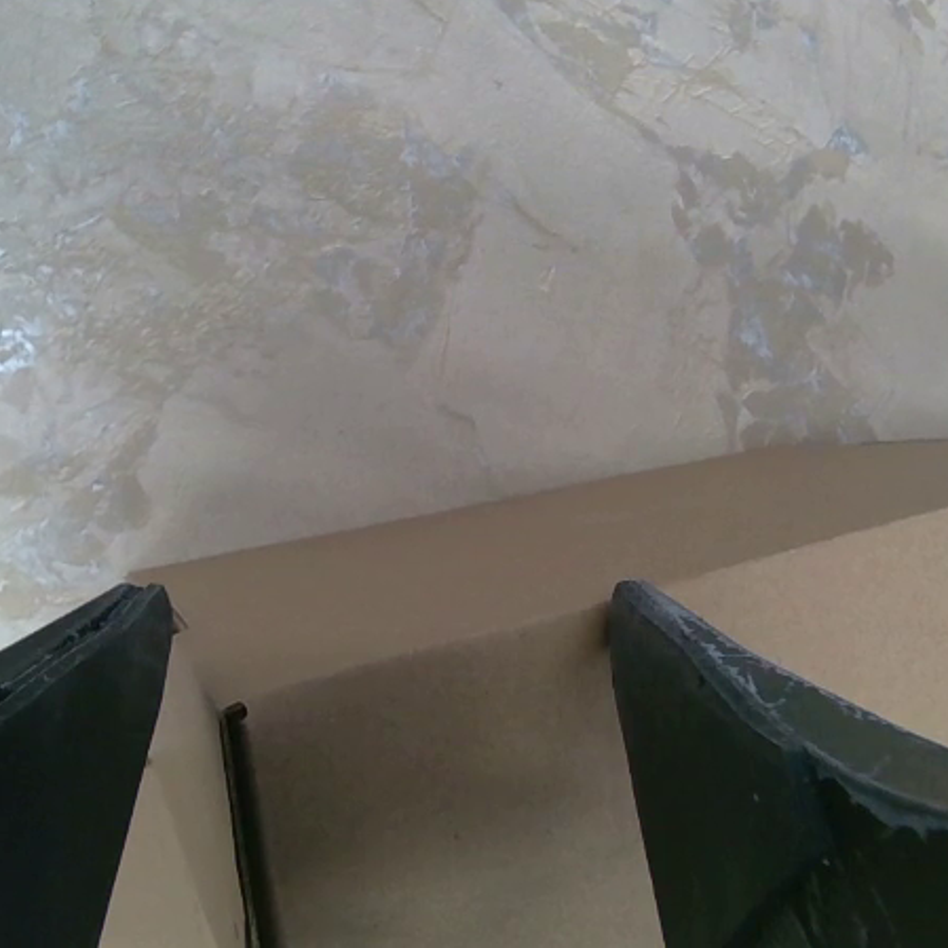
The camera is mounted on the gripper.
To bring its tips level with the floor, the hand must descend 16.8 centimeters.
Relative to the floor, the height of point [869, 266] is 0.0 centimeters.
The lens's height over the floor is 30.6 centimeters.
